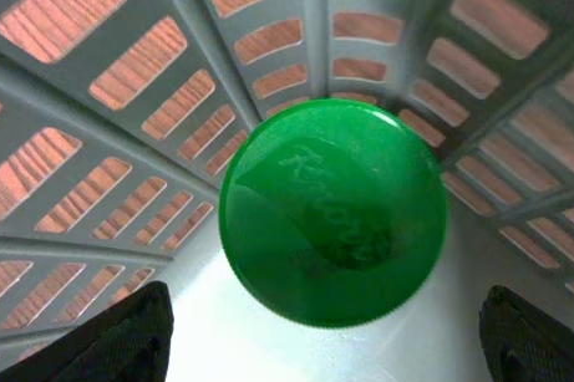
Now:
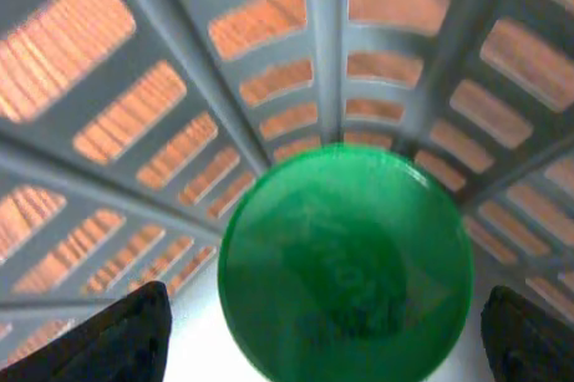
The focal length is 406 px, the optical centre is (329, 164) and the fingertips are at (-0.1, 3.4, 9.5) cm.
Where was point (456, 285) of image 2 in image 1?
[430, 220]
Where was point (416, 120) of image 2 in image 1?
[398, 78]
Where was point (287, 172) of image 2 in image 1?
[279, 123]
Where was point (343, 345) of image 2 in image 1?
[332, 274]
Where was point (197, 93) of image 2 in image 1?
[197, 49]
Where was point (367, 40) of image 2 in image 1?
out of view
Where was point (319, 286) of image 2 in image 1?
[309, 225]
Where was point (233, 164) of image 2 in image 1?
[228, 122]
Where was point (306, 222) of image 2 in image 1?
[297, 168]
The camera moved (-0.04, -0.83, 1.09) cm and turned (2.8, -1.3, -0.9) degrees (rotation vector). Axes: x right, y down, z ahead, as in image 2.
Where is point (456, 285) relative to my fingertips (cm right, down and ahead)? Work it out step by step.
In image 1: (430, 220)
Lens distortion: small
Without the rotation = (430, 220) rotated by (-2.8, 1.3, 0.9) degrees = (440, 242)
Disparity in y = 242 - 285 = -43 px
Pixels from centre = 242 - 164 = 78 px
Depth = (focal length * move down - pixels from centre * move ahead) / disparity = (406 * (-0.83) - 78 * 1.09) / (-43) = (-336.98 - 85.02) / (-43) = -422 / (-43) = 9.8 cm
Right of the camera = (x - centre x) * depth / focal length = (456 - 329) * 9.8 / 406 = 3.1 cm
Down from the camera = (y - centre y) * depth / focal length = (285 - 164) * 9.8 / 406 = 2.9 cm
Offset = (right, down, depth) - fingertips = (3.1, 2.9, 9.8) - (-0.1, 3.4, 9.5) = (3.2, -0.5, 0.3) cm
Would closing now pinch that exact spot? maybe
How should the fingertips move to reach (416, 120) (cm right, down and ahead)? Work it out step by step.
In image 1: (398, 78)
Lens distortion: small
Without the rotation = (398, 78) rotated by (-2.8, 1.3, 0.9) degrees = (408, 99)
Disparity in y = 99 - 120 = -21 px
Pixels from centre = 99 - 164 = -65 px
Depth = (focal length * move down - pixels from centre * move ahead) / disparity = (406 * (-0.83) - (-65) * 1.09) / (-21) = (-336.98 - (-70.85)) / (-21) = -266.13 / (-21) = 12.7 cm
Right of the camera = (x - centre x) * depth / focal length = (416 - 329) * 12.7 / 406 = 2.7 cm
Down from the camera = (y - centre y) * depth / focal length = (120 - 164) * 12.7 / 406 = -1.4 cm
Offset = (right, down, depth) - fingertips = (2.7, -1.4, 12.7) - (-0.1, 3.4, 9.5) = (2.8, -4.8, 3.2) cm
Would closing now pinch that exact spot? no
